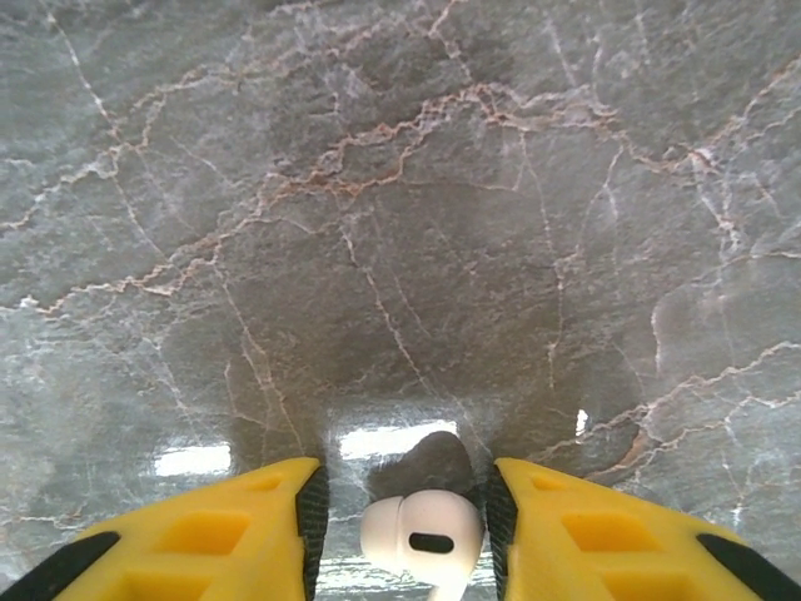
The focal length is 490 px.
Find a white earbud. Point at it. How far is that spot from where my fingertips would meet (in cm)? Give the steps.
Where the fingertips would meet: pixel (407, 480), depth ≈ 9.3 cm
White earbud: pixel (427, 532), depth ≈ 8.2 cm
Ahead = object depth − fingertip depth = 8.2 − 9.3 = -1.1 cm
Right of the fingertips ≈ 0.3 cm
Down from the fingertips ≈ 0.4 cm
Total distance = √(ahead² + right² + down²) = √((-1.1)² + 0.3² + 0.4²) = 1.2 cm
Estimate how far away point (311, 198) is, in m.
0.074
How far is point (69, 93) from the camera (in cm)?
6.8
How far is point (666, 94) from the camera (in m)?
0.069
